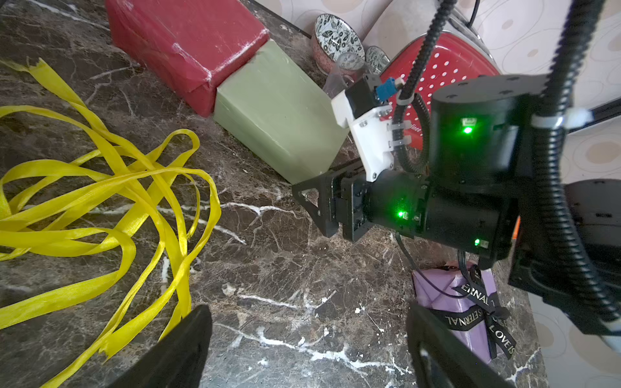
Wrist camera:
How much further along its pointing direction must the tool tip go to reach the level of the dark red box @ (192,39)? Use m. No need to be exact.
0.24 m

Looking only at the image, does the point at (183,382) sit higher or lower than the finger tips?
lower

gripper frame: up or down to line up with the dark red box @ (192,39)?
up

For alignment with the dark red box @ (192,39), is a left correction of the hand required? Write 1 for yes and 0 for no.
1

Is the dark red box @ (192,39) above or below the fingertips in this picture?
above

